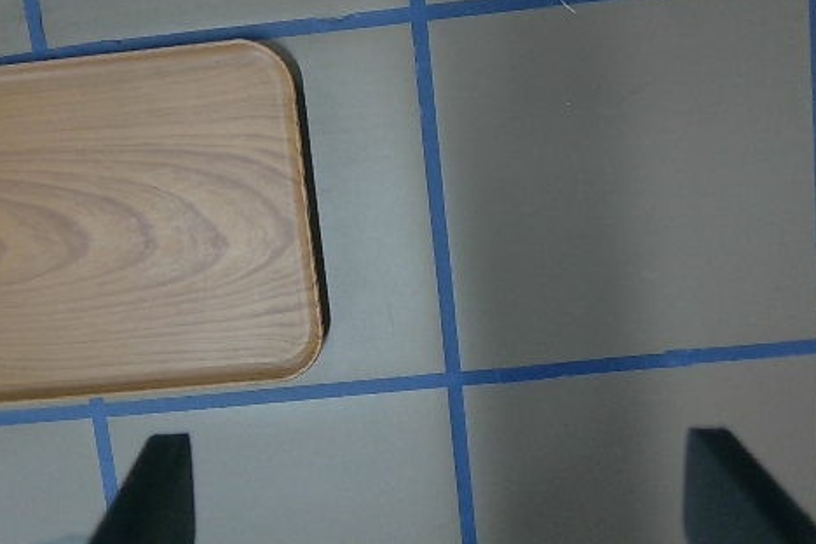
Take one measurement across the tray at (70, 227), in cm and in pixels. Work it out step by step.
Actual size ~ 22.2 cm
Opposite edges: (55, 62), (90, 393)
Size in pixels = sqrt((90 - 55)**2 + (393 - 62)**2) = 333 px
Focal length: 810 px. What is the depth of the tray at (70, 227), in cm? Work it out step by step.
Distance = focal length * actual size / size in pixels = 810 * 22.2 / 333 = 54.0 cm
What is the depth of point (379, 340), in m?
0.53
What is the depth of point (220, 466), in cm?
55.1
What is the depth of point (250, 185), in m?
0.52
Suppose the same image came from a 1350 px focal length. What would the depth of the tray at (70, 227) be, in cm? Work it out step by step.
Distance = focal length * actual size / size in pixels = 1350 * 22.2 / 333 = 90.0 cm
